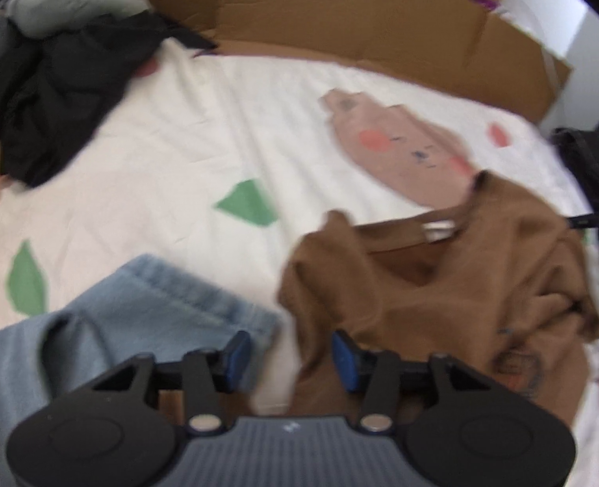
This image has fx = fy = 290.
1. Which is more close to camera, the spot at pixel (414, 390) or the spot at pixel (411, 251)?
the spot at pixel (414, 390)
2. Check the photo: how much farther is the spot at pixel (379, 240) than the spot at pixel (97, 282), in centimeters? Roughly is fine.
6 cm
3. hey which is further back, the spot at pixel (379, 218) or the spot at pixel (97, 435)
the spot at pixel (379, 218)
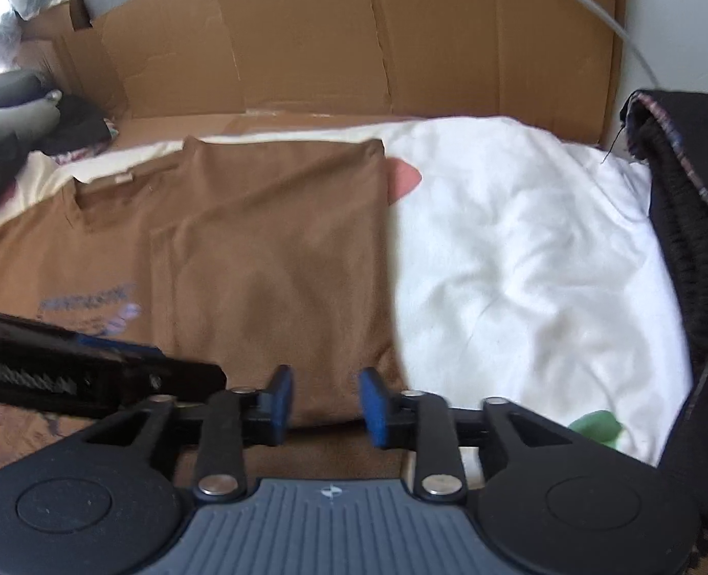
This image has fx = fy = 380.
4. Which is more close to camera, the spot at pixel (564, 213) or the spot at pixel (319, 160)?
the spot at pixel (564, 213)
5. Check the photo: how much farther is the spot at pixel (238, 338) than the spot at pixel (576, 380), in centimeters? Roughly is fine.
4 cm
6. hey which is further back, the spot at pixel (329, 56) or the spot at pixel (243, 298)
the spot at pixel (329, 56)
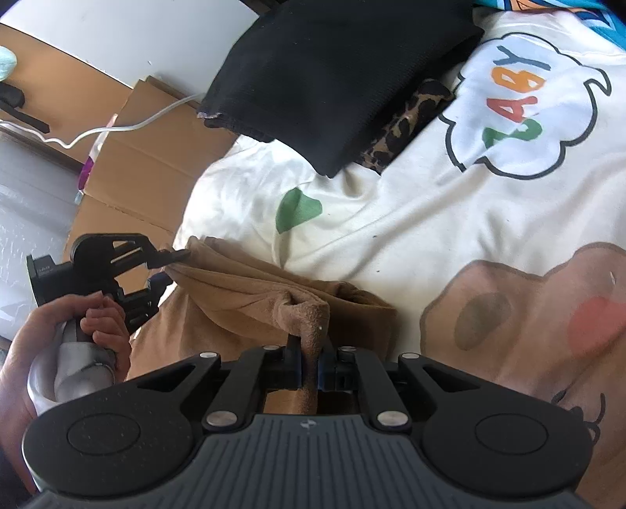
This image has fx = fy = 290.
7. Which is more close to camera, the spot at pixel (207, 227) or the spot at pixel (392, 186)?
the spot at pixel (392, 186)
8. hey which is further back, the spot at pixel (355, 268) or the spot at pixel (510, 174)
the spot at pixel (355, 268)
